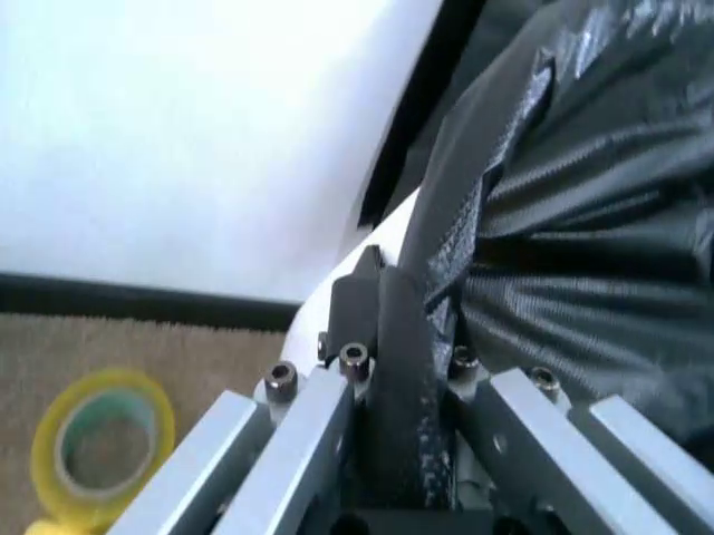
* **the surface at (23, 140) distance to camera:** 30.3 centimetres
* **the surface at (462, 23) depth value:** 30.6 centimetres
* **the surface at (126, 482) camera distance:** 36.4 centimetres
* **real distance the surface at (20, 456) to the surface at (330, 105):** 40.9 centimetres
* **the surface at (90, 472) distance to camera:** 37.8 centimetres
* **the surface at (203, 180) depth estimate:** 36.6 centimetres
